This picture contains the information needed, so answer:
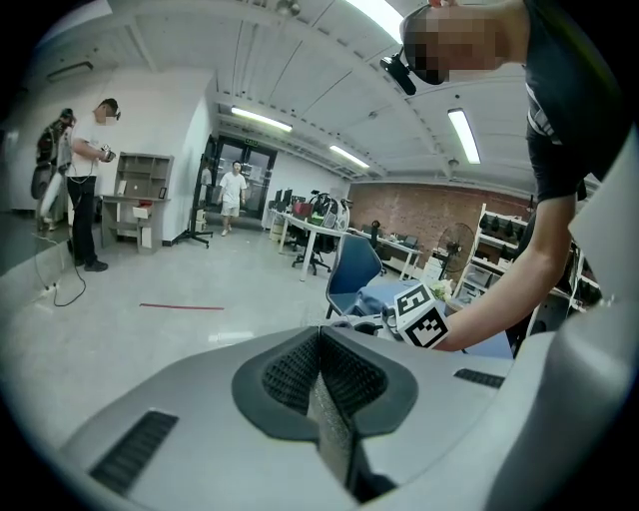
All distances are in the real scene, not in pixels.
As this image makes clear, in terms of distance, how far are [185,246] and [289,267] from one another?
184.6cm

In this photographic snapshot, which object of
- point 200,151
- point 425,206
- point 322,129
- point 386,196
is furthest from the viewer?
point 386,196

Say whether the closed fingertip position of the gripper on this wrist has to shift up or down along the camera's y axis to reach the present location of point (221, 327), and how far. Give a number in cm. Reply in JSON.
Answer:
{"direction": "down", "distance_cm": 50.8}

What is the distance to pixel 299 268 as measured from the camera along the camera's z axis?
2505 mm

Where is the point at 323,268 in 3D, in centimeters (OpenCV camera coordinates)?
(8.3, 30.1, 284.3)

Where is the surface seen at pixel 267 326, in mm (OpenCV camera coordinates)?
(-427, 602, 1124)

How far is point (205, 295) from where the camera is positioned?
120.7 cm

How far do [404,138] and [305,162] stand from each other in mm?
3478

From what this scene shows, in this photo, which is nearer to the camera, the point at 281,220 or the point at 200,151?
the point at 200,151

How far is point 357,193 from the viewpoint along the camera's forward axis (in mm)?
5547

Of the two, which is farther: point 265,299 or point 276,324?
point 265,299

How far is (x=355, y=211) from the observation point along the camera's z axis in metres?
5.584

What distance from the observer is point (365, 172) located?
4.893 meters

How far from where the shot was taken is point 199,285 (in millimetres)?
1308

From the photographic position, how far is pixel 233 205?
2.987 meters

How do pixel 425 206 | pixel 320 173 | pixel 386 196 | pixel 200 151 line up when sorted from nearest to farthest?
pixel 200 151 < pixel 425 206 < pixel 386 196 < pixel 320 173

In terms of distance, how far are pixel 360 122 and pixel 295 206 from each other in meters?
2.244

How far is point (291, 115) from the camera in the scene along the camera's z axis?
2641 mm

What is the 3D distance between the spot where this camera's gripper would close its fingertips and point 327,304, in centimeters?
167.9

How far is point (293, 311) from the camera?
1.404 m

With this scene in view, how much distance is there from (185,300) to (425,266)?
4.093 metres

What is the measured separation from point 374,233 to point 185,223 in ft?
13.878

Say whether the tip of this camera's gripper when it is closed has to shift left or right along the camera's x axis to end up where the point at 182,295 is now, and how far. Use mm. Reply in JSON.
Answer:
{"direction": "left", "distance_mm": 1274}

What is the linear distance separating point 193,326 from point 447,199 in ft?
16.555

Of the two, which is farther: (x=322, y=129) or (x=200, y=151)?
(x=322, y=129)

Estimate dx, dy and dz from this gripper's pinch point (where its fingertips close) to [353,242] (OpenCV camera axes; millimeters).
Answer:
(226, -129, 902)

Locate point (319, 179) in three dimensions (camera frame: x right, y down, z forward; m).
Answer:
(-0.022, -2.778, 5.329)
